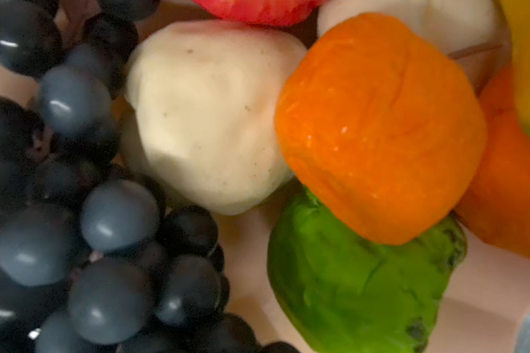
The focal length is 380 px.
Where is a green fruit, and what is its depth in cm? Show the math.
Position in the image: (356, 283)
Edge pixels: (267, 267), (440, 300)
Apparent size = √((440 − 267)² + (300 − 267)²) = 176 px
True size ≈ 5.6 cm
Distance = focal length × true size ÷ apparent size = 380 × 5.6 ÷ 176 = 12.1 cm
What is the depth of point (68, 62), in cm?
11.2
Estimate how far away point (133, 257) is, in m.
0.097
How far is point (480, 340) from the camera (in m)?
0.153
